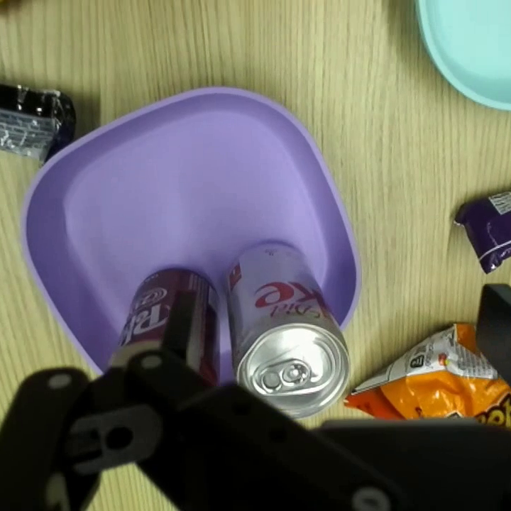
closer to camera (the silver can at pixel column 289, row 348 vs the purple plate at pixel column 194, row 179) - The silver can
